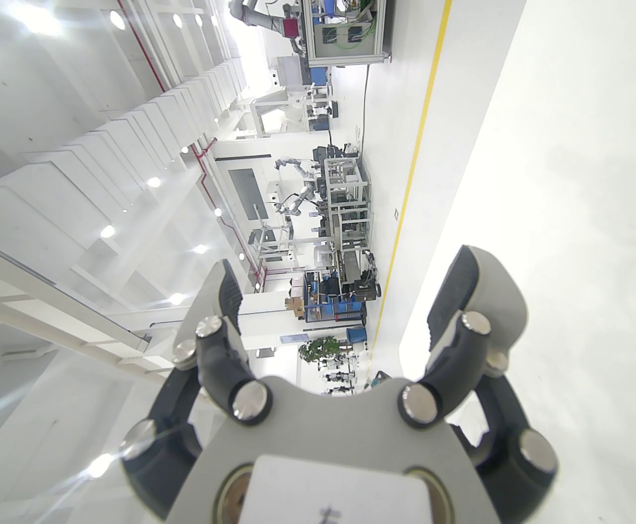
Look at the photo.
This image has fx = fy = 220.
camera depth of the spot at (x=211, y=169) - 20 feet
sensor-to-spot at (x=270, y=346) distance - 20 feet
dist the potted plant at pixel (x=318, y=349) to the spot at (x=263, y=207) - 15 feet
the spot at (x=139, y=69) depth - 15 feet
